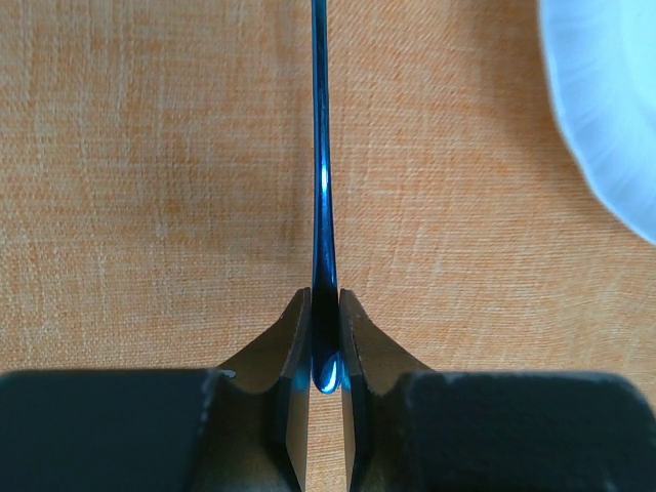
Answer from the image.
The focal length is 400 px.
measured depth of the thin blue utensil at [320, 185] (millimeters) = 131
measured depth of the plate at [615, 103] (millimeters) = 134
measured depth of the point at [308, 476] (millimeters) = 195
